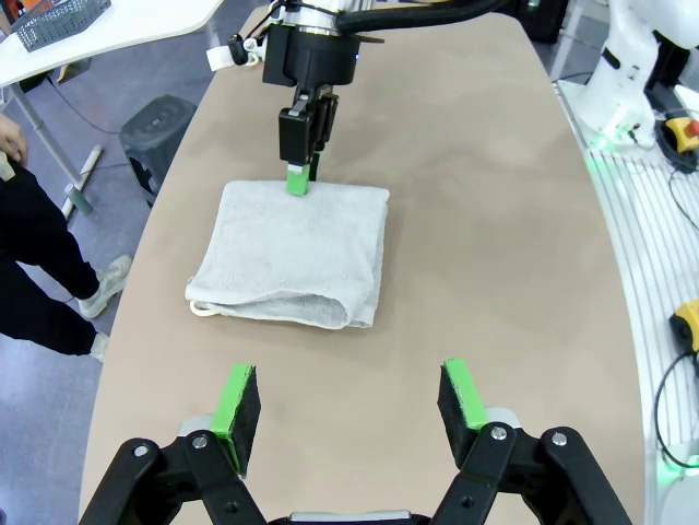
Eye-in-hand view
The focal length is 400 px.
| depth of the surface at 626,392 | 34 cm |
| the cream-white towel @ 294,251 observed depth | 43 cm |
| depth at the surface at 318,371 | 37 cm |
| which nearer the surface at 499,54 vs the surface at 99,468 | the surface at 99,468 |
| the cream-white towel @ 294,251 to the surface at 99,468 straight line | 32 cm |
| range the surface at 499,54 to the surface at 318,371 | 64 cm |
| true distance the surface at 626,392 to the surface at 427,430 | 23 cm |
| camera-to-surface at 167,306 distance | 40 cm |
